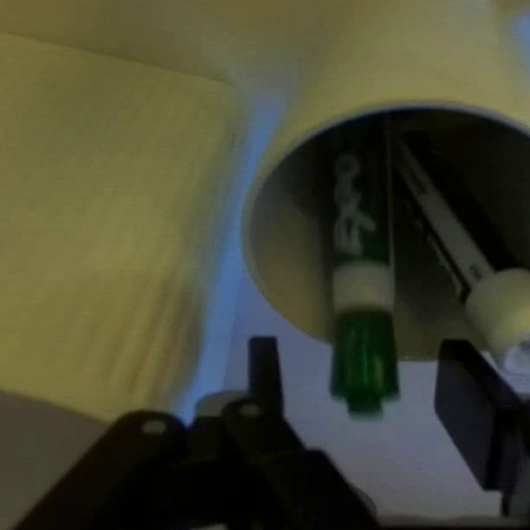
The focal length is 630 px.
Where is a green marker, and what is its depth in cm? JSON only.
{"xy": [363, 282], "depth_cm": 17.4}
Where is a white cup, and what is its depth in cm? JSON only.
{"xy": [420, 58], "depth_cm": 14.3}
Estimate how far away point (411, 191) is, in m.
0.180
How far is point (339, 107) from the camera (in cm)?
13.4
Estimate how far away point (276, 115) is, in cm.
25.6
